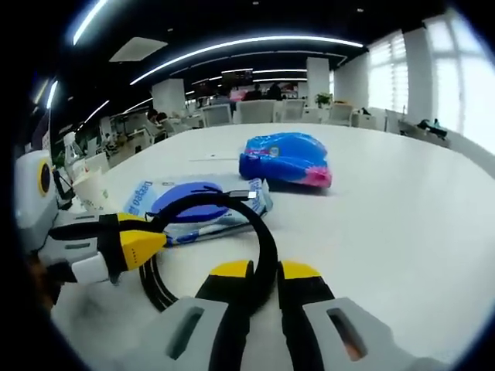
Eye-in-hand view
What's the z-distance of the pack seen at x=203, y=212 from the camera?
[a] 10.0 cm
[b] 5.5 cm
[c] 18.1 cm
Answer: c
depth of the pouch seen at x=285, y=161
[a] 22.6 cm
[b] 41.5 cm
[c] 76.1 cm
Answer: a
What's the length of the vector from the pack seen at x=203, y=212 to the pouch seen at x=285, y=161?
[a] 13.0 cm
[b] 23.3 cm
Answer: a
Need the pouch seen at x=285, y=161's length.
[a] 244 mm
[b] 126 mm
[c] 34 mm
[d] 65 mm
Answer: b
